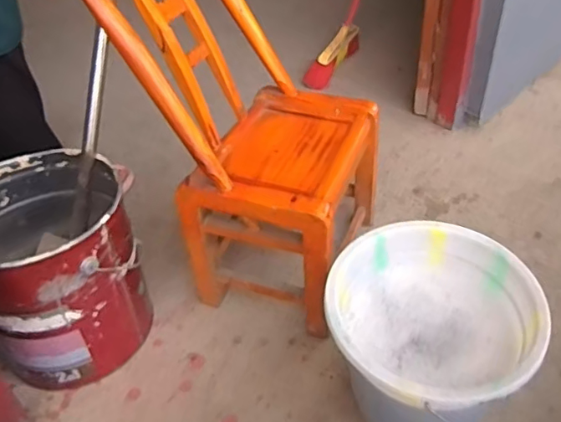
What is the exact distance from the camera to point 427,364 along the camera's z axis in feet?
2.53

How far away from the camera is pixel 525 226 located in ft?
4.13

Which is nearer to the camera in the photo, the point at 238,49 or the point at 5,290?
the point at 5,290

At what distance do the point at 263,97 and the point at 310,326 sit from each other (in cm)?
48.8

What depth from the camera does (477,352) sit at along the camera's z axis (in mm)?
787

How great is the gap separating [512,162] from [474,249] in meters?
0.68

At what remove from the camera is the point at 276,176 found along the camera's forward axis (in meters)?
0.96

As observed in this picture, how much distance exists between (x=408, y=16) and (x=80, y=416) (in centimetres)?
176.3

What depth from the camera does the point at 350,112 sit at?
3.524 ft

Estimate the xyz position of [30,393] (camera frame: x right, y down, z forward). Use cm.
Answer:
(-47.0, 34.3, 105.6)

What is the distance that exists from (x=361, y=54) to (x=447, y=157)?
782mm

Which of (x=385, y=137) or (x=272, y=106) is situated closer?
(x=272, y=106)

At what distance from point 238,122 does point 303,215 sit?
329 mm

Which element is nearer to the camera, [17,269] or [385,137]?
[17,269]

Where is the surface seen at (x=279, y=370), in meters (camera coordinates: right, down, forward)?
(0.001, 0.296, 1.004)

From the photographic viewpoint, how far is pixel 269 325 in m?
1.08

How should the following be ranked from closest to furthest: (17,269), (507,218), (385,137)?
(17,269) → (507,218) → (385,137)

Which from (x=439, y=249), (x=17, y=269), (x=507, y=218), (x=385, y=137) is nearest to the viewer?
(x=17, y=269)

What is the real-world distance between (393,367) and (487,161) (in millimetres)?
859

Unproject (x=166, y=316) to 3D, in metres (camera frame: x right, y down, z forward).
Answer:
(-0.230, 0.212, 1.110)

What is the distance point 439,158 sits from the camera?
1447 mm

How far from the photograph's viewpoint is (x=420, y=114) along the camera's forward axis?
1.62 metres

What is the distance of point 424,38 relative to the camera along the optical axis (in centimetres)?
146.2
